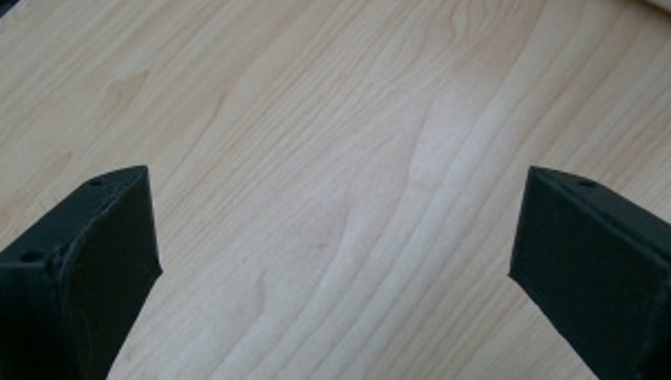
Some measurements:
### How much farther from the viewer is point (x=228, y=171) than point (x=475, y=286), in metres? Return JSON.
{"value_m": 0.057}

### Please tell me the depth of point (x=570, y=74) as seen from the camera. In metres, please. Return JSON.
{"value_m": 0.208}

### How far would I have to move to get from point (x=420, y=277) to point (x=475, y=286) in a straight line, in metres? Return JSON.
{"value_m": 0.020}

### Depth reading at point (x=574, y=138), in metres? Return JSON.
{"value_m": 0.195}

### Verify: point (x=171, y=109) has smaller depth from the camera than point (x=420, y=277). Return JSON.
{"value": false}

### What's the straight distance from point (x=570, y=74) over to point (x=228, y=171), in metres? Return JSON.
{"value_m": 0.159}

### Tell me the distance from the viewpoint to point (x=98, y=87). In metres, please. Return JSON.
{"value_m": 0.297}

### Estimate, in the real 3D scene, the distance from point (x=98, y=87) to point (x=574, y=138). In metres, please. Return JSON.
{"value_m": 0.269}

